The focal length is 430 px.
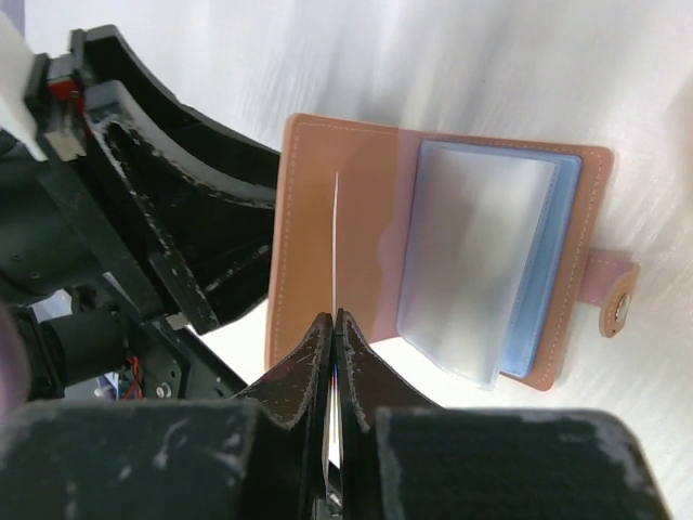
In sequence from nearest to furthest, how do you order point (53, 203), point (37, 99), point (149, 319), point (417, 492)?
1. point (417, 492)
2. point (37, 99)
3. point (53, 203)
4. point (149, 319)

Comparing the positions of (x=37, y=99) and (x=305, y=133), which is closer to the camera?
(x=37, y=99)

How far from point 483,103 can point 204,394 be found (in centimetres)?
30.3

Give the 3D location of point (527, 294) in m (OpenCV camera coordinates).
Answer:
(0.075, 0.013, 0.174)

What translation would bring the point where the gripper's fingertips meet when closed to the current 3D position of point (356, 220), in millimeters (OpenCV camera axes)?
(8, -38, 29)

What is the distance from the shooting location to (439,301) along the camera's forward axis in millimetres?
193

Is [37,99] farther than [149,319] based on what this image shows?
No

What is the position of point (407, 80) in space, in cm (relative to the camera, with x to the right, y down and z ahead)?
(3.0, -8.8, 20.4)

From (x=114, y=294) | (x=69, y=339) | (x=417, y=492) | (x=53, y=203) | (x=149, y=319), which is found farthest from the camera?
(x=114, y=294)

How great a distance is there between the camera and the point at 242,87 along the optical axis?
0.27 meters

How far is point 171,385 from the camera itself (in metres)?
0.37

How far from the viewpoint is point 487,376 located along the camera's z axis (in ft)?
0.59

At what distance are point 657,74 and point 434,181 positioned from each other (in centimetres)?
8.7

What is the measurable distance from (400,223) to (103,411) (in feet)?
0.56

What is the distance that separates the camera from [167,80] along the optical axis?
1.032ft

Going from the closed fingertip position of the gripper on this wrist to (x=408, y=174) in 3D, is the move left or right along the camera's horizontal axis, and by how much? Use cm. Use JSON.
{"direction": "right", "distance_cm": 3.2}

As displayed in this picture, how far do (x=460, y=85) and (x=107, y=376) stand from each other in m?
0.45

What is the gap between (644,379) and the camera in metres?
0.17

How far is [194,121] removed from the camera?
191mm

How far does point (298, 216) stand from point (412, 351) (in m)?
0.10

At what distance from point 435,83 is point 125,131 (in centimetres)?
13.7

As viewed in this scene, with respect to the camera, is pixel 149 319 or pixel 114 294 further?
pixel 114 294

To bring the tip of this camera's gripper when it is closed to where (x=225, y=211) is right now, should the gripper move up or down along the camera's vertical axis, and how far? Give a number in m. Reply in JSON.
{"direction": "up", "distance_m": 0.041}

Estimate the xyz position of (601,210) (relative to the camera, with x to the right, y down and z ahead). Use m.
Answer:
(0.100, -0.021, 0.166)

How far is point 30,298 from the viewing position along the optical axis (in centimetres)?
16.4

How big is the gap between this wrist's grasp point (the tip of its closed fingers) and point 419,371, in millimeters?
96

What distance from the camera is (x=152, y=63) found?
1.056ft
